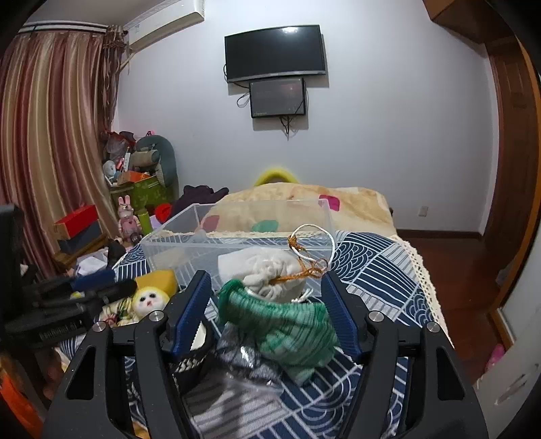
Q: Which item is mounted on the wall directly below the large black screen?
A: A smaller dark screen
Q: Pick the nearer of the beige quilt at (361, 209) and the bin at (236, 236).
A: bin
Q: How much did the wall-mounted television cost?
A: I can't tell the television's price from the photo.
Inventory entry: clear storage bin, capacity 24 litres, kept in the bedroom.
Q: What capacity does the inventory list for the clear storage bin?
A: The inventory lists its capacity as 24 litres.
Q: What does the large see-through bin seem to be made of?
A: It seems to be made of clear plastic.
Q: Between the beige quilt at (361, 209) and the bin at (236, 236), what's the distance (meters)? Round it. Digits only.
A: 0.5
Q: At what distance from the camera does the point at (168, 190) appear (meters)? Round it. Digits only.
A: 1.7
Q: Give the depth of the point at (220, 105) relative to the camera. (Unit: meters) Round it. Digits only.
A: 1.4
